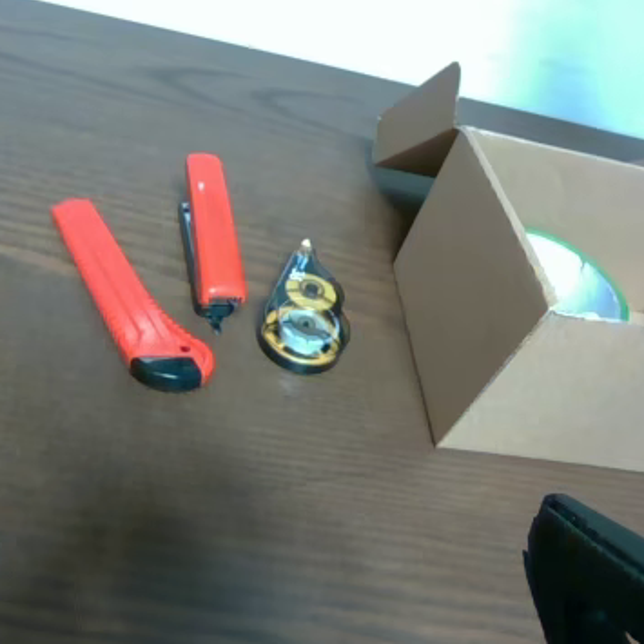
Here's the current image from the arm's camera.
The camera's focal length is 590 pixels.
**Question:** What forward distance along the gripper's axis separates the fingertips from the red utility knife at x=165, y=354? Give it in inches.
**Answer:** roughly 6.4in

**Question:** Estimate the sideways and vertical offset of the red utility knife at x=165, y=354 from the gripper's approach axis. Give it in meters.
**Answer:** left 0.039m / down 0.060m

